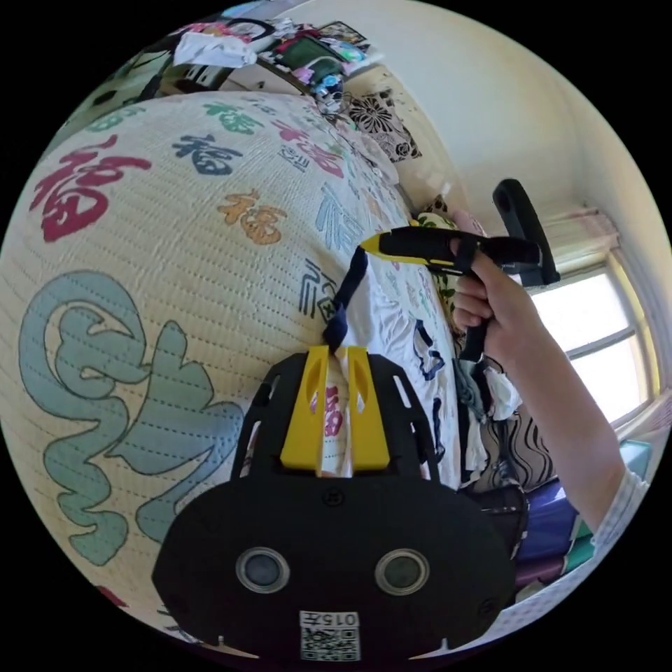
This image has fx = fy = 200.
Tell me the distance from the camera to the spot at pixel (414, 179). ~117.6 cm
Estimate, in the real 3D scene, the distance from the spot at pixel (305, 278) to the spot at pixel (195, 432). ~14.3 cm
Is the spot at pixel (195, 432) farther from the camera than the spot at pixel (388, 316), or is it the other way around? The spot at pixel (388, 316)
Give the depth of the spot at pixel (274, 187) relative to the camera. ~16.1 cm
